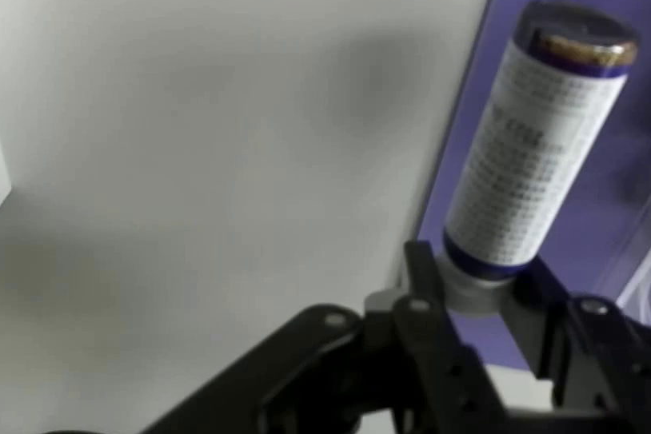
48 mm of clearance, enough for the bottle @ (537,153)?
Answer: Yes.
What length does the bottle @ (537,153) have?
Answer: 80 mm.
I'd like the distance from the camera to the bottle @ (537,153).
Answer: 126 mm.
